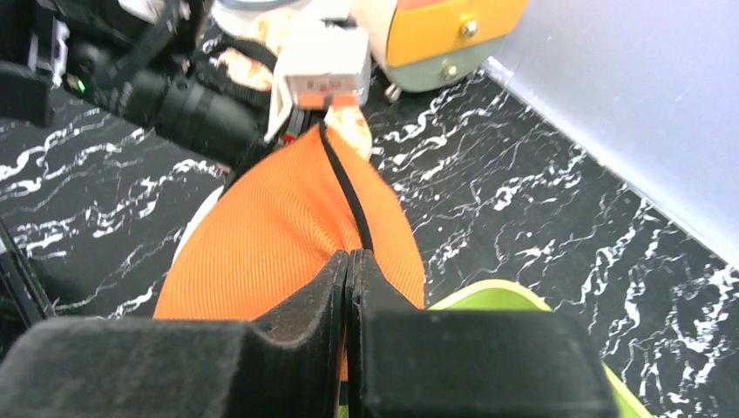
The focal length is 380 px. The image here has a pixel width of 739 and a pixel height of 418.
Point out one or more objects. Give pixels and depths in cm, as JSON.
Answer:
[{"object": "bra", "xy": [270, 231], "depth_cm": 14.1}]

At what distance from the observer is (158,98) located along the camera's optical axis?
0.217 meters

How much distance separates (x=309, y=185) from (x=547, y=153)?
1.759 ft

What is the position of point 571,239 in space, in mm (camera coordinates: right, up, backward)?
(280, -36, -522)

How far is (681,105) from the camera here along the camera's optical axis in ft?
1.610

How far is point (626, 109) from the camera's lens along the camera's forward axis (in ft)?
1.784

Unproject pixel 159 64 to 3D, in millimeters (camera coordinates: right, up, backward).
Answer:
(-118, 84, -211)

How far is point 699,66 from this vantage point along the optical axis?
1.499 feet

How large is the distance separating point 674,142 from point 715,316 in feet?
0.781

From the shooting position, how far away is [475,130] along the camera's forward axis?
596 millimetres

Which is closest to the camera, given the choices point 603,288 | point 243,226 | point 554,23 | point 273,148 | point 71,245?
point 243,226

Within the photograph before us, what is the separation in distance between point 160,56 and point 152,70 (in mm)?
13

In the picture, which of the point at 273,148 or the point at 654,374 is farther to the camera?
the point at 654,374

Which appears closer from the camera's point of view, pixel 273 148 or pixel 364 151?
pixel 273 148

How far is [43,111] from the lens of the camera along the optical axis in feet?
0.644

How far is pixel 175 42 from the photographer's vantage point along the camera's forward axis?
0.198m

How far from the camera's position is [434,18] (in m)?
0.466

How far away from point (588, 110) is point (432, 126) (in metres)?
0.246
